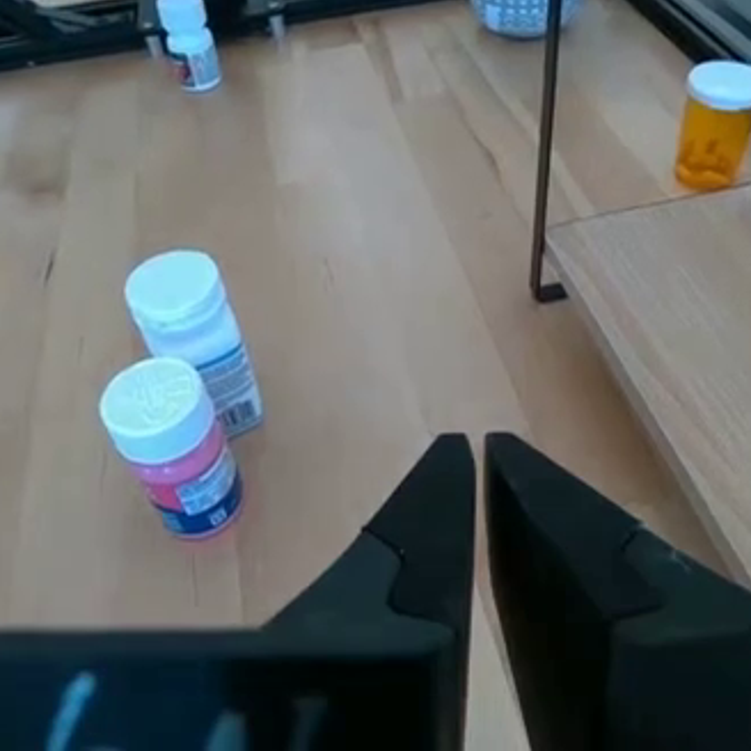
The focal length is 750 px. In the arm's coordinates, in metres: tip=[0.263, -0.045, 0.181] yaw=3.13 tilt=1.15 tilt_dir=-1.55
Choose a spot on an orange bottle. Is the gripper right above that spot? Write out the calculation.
Orange bottle: pixel (720, 127)
Going straight down, the gripper lands: below the picture
Offset right in the picture: about 0.156 m
Offset up in the picture: about 0.329 m
Picture right, in the arm's axes = (cos(yaw), sin(yaw)) = (cos(3.13), sin(3.13)) = (-1.000, 0.012)
Picture up, in the arm's axes = (-sin(yaw), cos(yaw)) = (-0.012, -1.000)
Move = offset right * picture right + offset up * picture up = 0.156 * (-1.000, 0.012) + 0.329 * (-0.012, -1.000) = (-0.160, -0.327) m
Target = tip + move = (0.263, -0.045) + (-0.160, -0.327) = (0.103, -0.372) m
Distance to move = sqrt((-0.160)^2 + (-0.327)^2) = 0.364 m
Lined up (within 0.02 m)? 0.364 >= 0.02, so no
